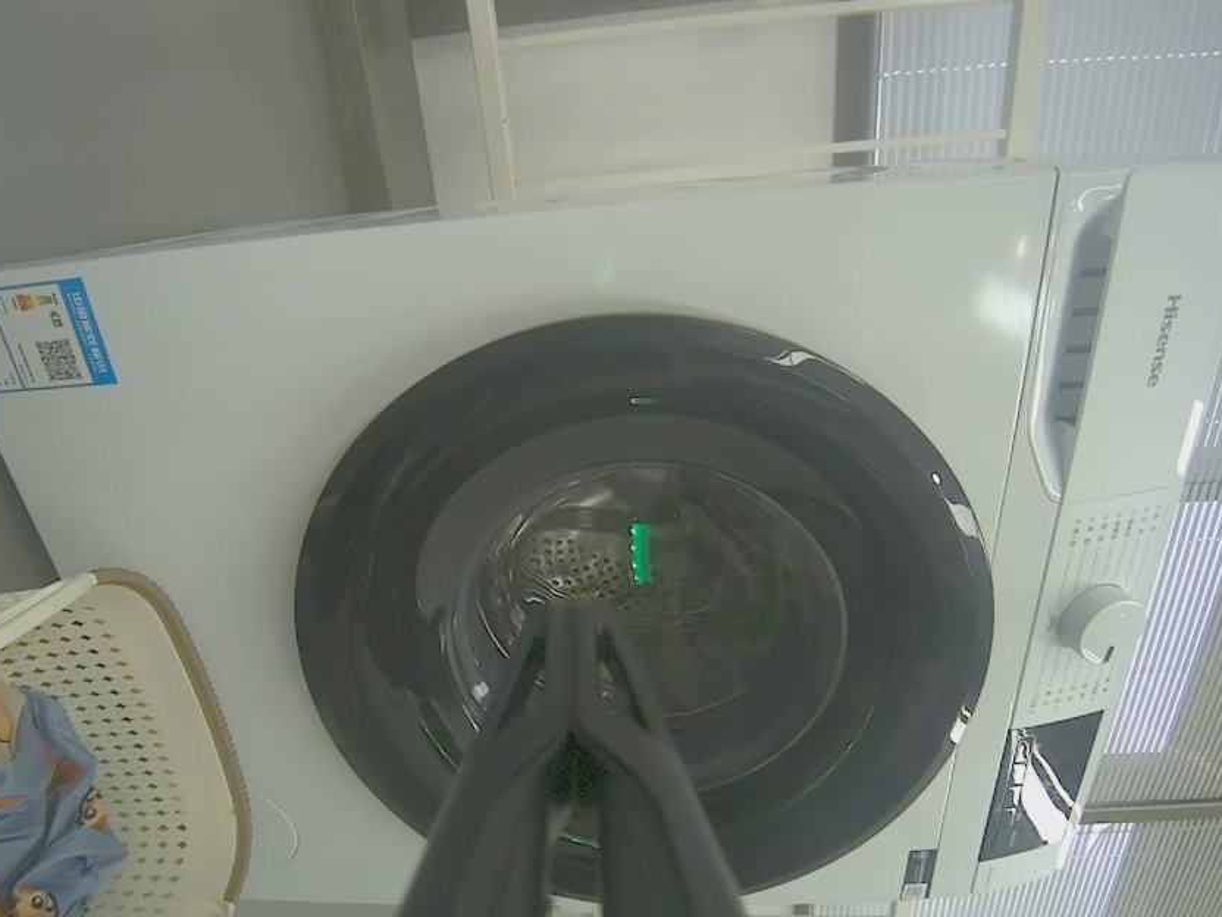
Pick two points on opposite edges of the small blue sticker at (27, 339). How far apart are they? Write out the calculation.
True size ~ 6.6 cm
Edges: (21, 285), (34, 390)
Size in pixels = sqrt((34 - 21)**2 + (390 - 285)**2) = 106 px
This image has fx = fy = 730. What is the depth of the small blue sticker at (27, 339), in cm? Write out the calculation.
Distance = focal length * true size / size in pixels = 730 * 6.6 / 106 = 45.5 cm
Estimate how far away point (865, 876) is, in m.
0.60
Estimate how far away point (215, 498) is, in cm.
48.5
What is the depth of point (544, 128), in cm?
113.5
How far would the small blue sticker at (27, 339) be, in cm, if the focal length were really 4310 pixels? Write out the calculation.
Distance = focal length * true size / size in pixels = 4310 * 6.6 / 106 = 268.4 cm
